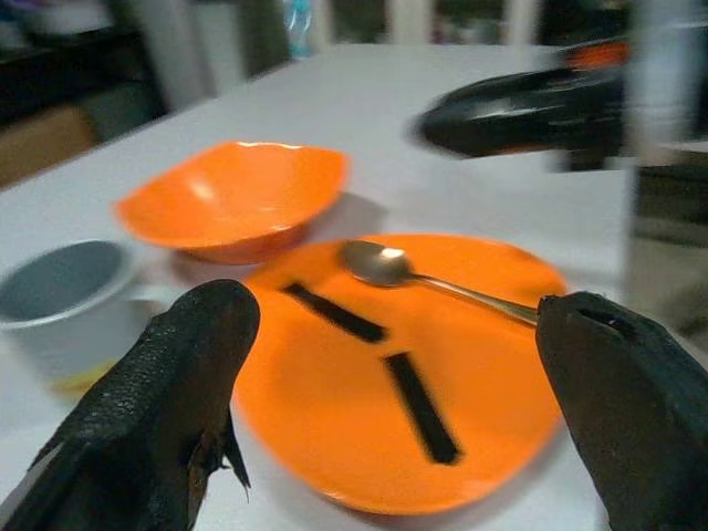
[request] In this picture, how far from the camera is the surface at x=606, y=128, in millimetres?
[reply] 179 mm
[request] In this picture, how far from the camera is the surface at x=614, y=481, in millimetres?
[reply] 74 mm
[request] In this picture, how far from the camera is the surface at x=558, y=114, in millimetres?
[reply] 183 mm
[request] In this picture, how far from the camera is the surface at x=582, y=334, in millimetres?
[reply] 84 mm
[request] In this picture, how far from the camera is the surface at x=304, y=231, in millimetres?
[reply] 382 mm
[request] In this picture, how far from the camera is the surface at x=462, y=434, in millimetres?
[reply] 226 mm
